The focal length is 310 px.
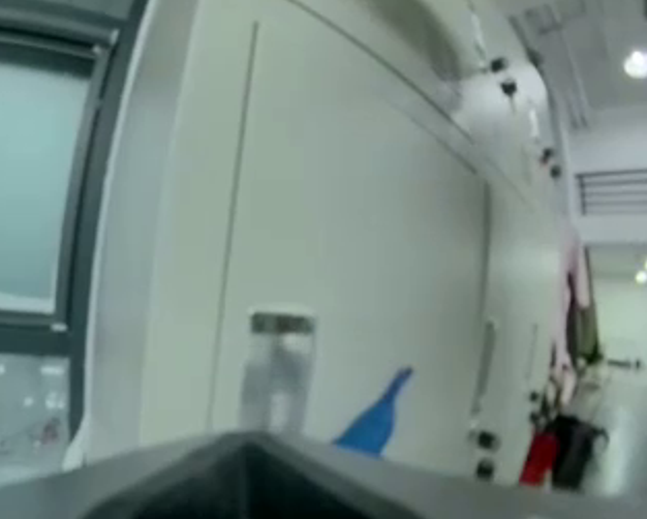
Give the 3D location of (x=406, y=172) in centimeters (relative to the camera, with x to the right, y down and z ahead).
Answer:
(5.8, -6.0, 21.9)

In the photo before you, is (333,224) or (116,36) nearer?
(333,224)

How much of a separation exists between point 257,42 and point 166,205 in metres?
0.098

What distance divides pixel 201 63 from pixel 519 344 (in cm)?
53.9

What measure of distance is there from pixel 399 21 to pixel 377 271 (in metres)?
0.212

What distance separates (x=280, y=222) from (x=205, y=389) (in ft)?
0.270

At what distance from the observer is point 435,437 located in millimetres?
266

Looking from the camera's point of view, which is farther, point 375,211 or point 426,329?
point 426,329

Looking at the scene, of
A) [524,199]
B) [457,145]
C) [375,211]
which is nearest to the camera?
[375,211]

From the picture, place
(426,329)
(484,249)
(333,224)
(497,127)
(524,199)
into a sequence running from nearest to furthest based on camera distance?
(333,224) → (426,329) → (484,249) → (497,127) → (524,199)

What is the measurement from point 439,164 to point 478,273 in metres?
0.122

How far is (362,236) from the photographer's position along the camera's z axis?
185mm

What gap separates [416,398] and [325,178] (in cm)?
17.9

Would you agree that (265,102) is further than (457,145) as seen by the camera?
No

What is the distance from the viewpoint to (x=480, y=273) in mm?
316

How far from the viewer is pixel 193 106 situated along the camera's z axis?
0.375 feet

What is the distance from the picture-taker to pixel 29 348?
1.585 feet

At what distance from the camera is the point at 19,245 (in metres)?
0.522

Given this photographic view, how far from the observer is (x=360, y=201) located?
0.184 meters

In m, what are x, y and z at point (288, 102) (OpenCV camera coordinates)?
(-0.015, -0.079, 0.149)

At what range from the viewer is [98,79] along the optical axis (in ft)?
1.937

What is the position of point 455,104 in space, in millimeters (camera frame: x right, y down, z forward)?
(132, -148, 292)

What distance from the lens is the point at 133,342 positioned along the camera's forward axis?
0.109m
